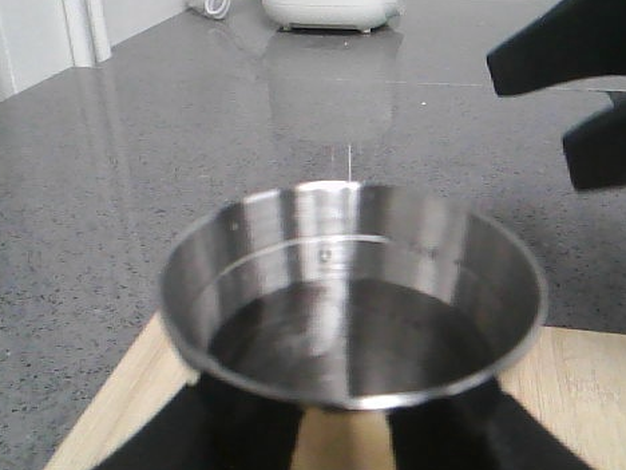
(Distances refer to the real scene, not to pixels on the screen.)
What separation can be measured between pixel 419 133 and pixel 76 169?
0.298 meters

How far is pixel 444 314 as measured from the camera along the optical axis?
0.370ft

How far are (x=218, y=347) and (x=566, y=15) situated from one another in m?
0.243

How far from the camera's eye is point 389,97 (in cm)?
69.8

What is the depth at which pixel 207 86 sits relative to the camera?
740 mm

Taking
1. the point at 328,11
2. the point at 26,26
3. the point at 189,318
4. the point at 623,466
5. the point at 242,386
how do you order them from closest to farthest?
the point at 242,386
the point at 189,318
the point at 623,466
the point at 26,26
the point at 328,11

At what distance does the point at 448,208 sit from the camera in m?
0.108

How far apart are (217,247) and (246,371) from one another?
0.022 metres

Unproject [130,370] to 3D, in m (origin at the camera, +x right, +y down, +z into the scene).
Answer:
(-0.080, 0.059, 0.302)

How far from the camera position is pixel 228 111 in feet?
2.179

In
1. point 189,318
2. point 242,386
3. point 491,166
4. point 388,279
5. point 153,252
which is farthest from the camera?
point 491,166

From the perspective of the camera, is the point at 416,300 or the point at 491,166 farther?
the point at 491,166

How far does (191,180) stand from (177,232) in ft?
0.272

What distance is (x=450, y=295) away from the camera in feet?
0.367

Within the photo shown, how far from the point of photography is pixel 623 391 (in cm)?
28.2

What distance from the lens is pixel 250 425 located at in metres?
0.079

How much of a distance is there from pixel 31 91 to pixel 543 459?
75.3 cm

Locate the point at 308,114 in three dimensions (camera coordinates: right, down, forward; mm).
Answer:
(-5, -120, 652)

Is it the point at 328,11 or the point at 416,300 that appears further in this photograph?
the point at 328,11

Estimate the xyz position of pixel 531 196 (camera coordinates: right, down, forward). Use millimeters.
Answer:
(162, -29, 483)

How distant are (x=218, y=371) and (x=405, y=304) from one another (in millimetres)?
45

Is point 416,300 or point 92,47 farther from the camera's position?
point 92,47

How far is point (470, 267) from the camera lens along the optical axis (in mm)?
107
